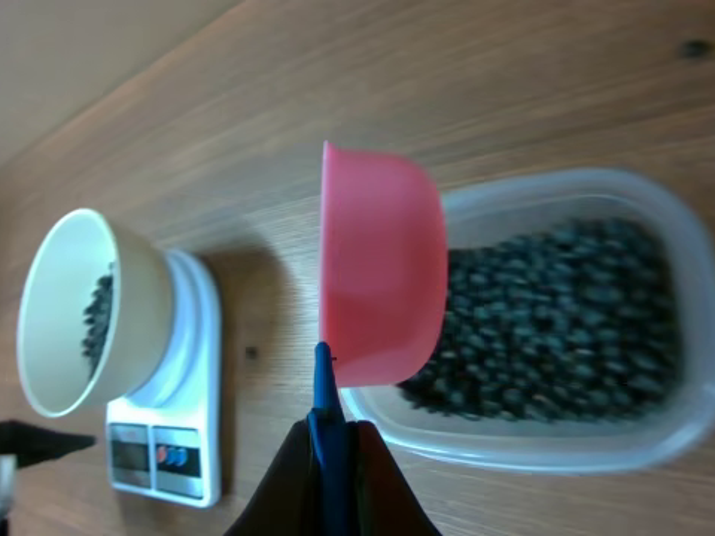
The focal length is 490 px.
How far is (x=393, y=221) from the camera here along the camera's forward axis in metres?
0.132

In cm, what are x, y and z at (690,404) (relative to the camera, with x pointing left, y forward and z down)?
(-11.3, 16.8, 4.6)

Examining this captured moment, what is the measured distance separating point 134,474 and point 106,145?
403 millimetres

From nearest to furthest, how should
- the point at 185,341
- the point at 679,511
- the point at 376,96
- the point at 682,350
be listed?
1. the point at 682,350
2. the point at 679,511
3. the point at 376,96
4. the point at 185,341

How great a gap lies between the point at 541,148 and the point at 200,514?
38.1cm

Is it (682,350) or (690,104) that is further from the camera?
(690,104)

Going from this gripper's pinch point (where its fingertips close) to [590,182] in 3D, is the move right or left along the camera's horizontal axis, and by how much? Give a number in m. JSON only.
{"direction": "right", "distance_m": 0.097}

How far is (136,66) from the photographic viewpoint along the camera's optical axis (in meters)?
0.583

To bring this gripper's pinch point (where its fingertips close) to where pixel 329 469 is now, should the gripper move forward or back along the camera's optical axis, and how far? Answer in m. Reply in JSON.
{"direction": "back", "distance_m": 0.020}

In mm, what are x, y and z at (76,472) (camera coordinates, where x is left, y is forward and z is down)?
(312, 519, 227)

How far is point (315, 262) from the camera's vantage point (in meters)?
0.368

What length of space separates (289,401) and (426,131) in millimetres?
218

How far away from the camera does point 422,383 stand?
0.260 metres

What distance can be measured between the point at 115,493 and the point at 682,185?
0.533 m

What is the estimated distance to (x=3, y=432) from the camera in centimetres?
40.4

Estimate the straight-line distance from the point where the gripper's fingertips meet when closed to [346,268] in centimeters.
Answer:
4.6

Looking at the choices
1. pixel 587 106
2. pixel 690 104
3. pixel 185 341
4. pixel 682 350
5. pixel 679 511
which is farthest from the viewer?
pixel 185 341

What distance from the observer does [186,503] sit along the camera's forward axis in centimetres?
38.7

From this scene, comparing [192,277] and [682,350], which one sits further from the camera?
[192,277]

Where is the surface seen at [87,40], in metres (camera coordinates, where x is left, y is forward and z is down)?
(0.311, 0.537, -0.261)

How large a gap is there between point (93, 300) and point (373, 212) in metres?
0.418

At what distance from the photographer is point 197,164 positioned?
47.8 centimetres

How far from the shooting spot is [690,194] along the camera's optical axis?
239 millimetres

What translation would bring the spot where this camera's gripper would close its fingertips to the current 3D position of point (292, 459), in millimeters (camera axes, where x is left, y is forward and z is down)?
(6, -21, -5)

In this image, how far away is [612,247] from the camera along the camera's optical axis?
0.217 m

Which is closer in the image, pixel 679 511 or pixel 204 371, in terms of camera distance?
pixel 679 511

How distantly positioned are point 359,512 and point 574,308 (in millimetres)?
194
